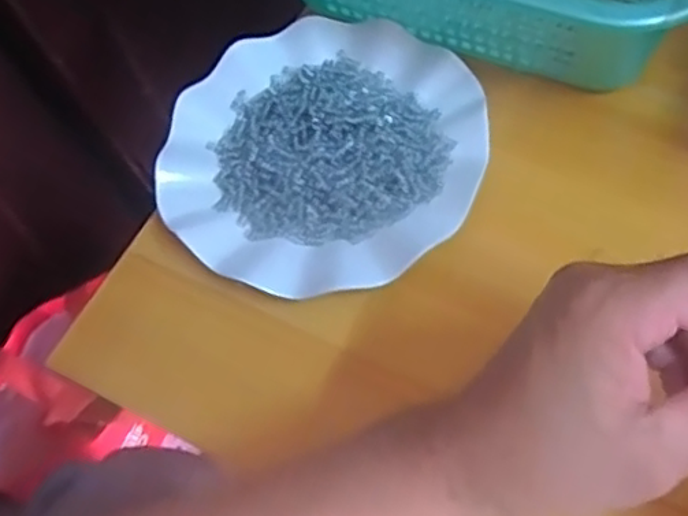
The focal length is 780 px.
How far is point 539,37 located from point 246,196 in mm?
188

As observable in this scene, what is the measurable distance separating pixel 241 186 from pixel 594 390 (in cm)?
25.5

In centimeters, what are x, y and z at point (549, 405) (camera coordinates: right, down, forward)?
(6.7, 4.8, 25.4)

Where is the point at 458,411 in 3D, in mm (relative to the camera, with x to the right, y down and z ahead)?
(41, 54, 280)

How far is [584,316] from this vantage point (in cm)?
24.8

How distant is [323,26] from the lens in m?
0.492

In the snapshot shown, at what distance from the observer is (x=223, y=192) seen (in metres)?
0.449

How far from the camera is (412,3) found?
0.446 meters

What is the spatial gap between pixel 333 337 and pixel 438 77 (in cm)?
16.6

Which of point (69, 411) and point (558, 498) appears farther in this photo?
point (69, 411)

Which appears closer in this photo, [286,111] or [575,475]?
[575,475]

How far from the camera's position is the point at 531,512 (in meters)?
0.263

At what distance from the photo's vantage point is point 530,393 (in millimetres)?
259

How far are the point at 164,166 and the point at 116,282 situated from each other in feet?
0.230

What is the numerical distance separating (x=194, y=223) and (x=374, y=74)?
0.140 m

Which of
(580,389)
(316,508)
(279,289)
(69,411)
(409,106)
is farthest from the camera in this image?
(69,411)

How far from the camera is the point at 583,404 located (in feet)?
0.814

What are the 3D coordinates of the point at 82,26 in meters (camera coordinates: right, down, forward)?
(-0.239, -0.213, 0.727)

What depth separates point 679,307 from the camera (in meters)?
0.243

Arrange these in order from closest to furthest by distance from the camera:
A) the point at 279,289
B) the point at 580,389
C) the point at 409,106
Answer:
the point at 580,389, the point at 279,289, the point at 409,106

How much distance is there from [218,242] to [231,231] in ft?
0.036

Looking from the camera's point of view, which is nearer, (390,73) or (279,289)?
(279,289)

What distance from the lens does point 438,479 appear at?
0.884ft
